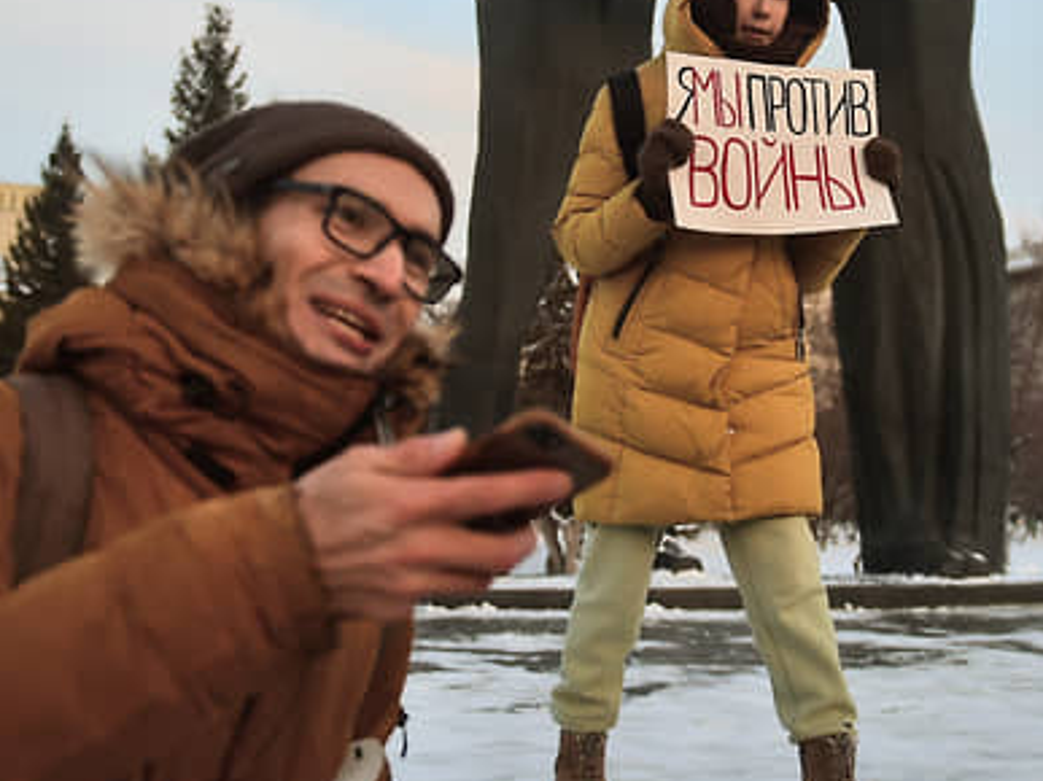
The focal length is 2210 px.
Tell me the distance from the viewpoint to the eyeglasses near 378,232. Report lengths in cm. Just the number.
158.5
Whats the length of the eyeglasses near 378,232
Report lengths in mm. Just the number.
150
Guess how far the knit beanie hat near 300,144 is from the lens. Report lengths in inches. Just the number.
61.9
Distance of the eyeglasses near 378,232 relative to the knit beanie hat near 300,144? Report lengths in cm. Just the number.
8.4
